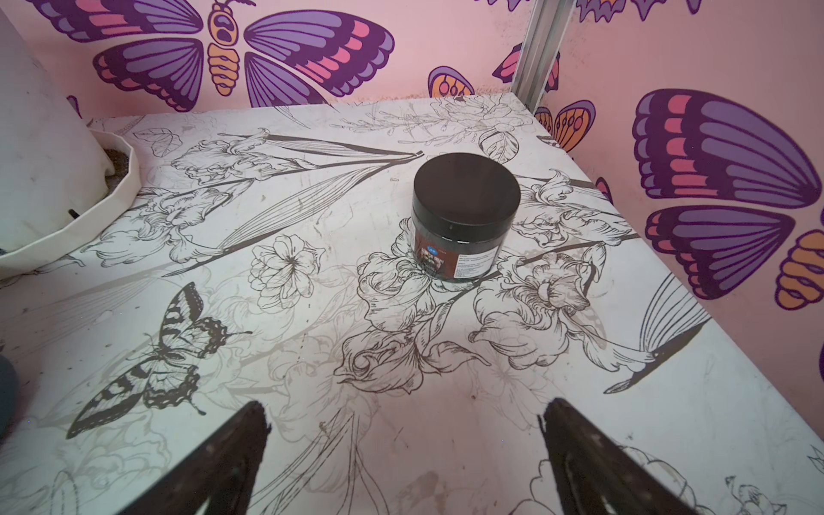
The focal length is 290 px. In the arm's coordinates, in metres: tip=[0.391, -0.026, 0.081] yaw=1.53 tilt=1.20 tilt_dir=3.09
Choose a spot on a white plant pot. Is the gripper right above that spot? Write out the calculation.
White plant pot: at (78, 233)
Where the gripper would land: (403, 460)
Error right in the picture ≈ -0.242 m
Error up in the picture ≈ 0.127 m
Picture right, in the arm's axes = (cos(yaw), sin(yaw)) = (cos(1.53), sin(1.53)) = (0.041, 0.999)
Picture up, in the arm's axes = (-sin(yaw), cos(yaw)) = (-0.999, 0.041)
Move = error right · picture right + error up · picture up = -0.242 · (0.041, 0.999) + 0.127 · (-0.999, 0.041) = (-0.137, -0.237) m
Target = tip + move = (0.391, -0.026) + (-0.137, -0.237) = (0.254, -0.263) m
Distance to move = √((-0.137)² + (-0.237)²) = 0.274 m
Lined up (within 0.02 m)? 0.274 ≥ 0.02, so no
